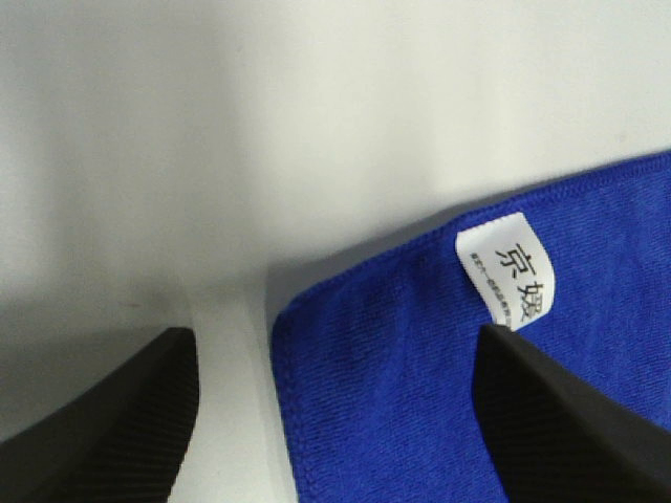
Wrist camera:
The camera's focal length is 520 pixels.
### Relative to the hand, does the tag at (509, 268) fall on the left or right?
Right

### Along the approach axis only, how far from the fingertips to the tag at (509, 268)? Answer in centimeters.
3.5 cm

